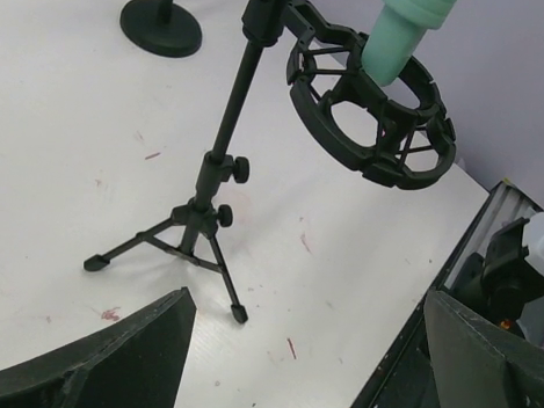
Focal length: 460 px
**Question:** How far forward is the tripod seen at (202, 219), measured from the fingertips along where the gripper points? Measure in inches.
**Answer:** 7.7in

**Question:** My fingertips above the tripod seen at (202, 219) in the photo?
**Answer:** no

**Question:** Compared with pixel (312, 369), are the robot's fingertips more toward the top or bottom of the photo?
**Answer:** top

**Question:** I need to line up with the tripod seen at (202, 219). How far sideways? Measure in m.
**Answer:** 0.105m to the left

